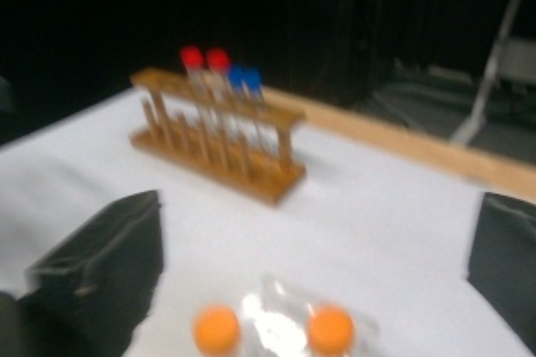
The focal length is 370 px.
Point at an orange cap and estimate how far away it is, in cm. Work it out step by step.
Location: (216, 330)
Edges: (216, 305), (216, 356)
Span in pixels = 356 − 305 = 51 px
True span ≈ 2.2 cm
Depth = focal length × true span ÷ span in pixels = 370 × 2.2 ÷ 51 = 16.0 cm
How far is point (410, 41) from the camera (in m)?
2.06
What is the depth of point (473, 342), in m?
0.28
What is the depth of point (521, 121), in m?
1.68
